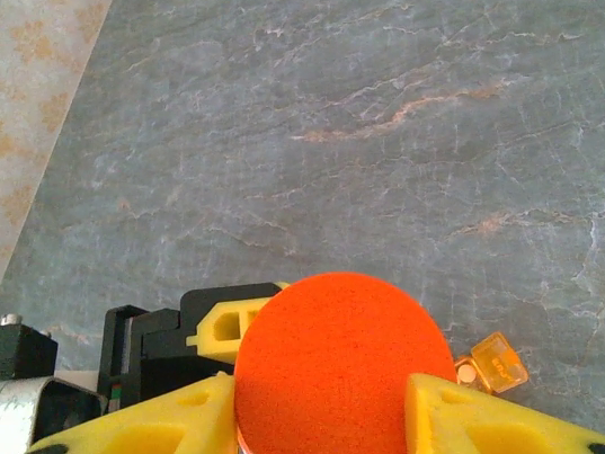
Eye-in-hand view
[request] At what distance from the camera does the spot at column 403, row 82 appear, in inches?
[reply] around 13.8 inches
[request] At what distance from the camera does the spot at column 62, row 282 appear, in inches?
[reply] around 20.3 inches
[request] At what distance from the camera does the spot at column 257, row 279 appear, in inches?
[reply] around 15.0 inches
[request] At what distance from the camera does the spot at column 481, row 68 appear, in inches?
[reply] around 12.6 inches
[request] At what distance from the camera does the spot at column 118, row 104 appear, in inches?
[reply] around 21.0 inches
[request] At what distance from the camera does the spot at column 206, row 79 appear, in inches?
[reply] around 18.4 inches
